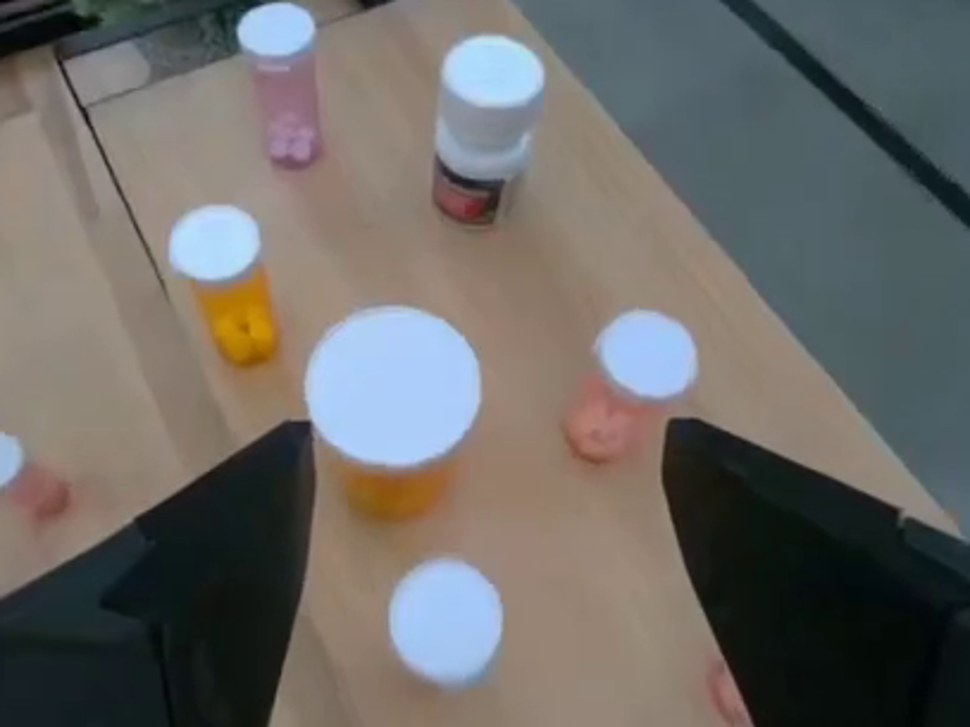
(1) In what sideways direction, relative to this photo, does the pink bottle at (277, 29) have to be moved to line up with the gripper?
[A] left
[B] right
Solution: B
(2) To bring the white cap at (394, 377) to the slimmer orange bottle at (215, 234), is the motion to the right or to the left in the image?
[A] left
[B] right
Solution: A
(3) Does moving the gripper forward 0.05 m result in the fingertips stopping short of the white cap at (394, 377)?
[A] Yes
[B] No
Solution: A
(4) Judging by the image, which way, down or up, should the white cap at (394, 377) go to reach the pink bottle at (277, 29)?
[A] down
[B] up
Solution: B
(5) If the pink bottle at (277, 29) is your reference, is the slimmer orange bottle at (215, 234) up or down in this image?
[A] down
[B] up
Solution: A
